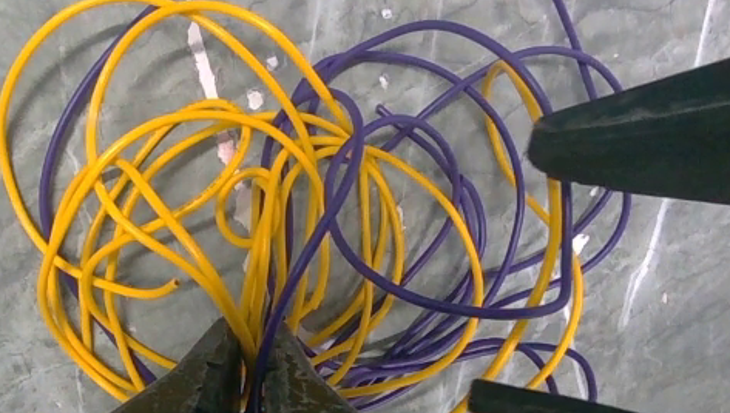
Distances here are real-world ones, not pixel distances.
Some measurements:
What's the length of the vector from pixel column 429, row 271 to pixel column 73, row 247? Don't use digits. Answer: nine centimetres
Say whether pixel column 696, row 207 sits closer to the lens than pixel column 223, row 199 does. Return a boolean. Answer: false
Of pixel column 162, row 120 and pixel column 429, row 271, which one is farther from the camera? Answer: pixel column 429, row 271
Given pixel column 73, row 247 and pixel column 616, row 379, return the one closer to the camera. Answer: pixel column 73, row 247
